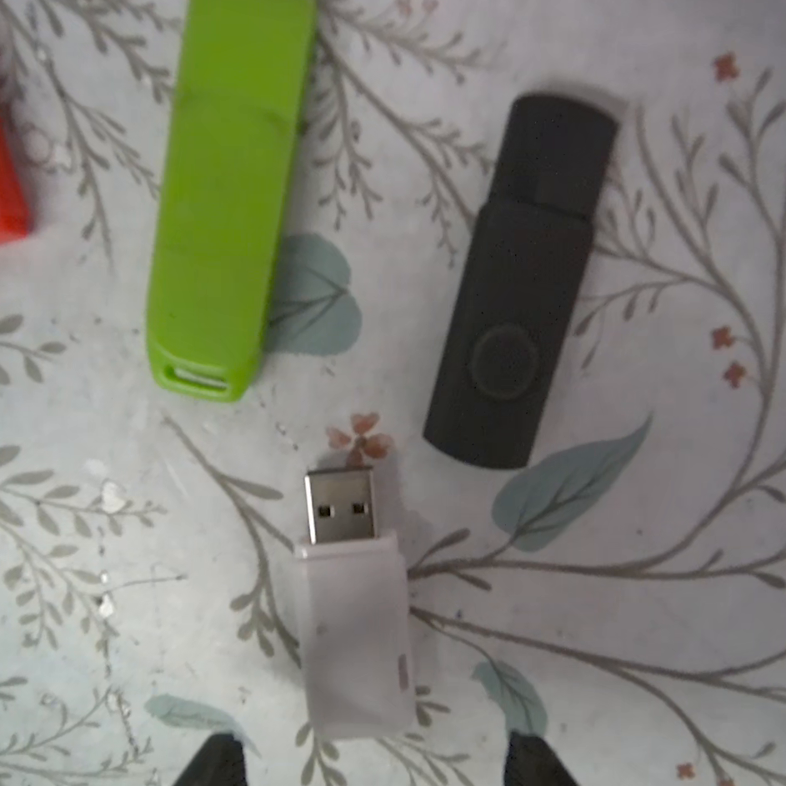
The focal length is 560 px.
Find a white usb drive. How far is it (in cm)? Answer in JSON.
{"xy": [350, 599], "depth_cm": 10.1}
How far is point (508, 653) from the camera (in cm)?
11.3
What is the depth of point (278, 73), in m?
0.083
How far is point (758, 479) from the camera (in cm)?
10.5
